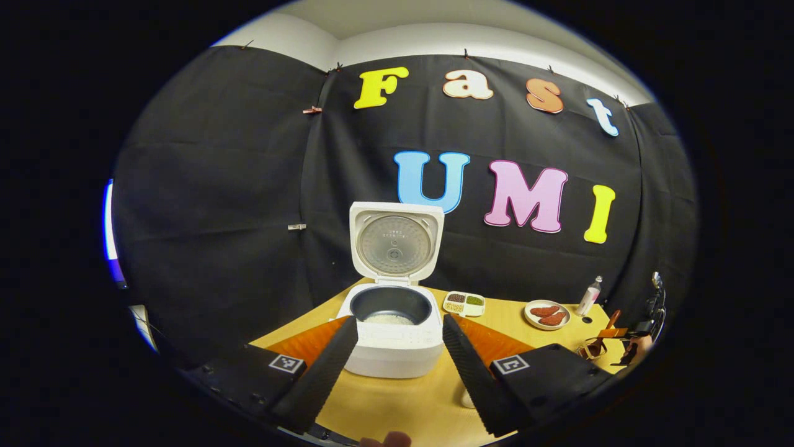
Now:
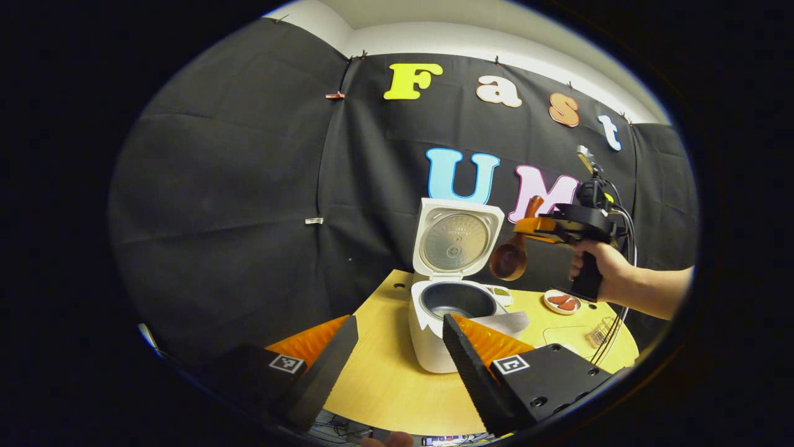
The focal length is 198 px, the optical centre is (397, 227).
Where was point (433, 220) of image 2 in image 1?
[363, 223]
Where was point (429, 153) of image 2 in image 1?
[397, 157]
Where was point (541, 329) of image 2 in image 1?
hidden
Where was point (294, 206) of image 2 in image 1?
[279, 214]
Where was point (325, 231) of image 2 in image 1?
[309, 236]
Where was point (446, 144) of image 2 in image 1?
[414, 147]
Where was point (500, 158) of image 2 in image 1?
[471, 155]
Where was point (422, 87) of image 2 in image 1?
[388, 92]
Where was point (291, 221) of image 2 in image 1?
[276, 227]
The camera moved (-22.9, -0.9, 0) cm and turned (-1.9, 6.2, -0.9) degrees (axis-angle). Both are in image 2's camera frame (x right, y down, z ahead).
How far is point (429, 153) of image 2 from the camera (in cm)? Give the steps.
Match in image 1: (397, 157)
Lens distortion: too large to triangulate
Depth ≈ 81.7 cm
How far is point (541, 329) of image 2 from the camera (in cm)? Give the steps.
Match in image 1: hidden, so can't triangulate
Depth ≈ 47.1 cm
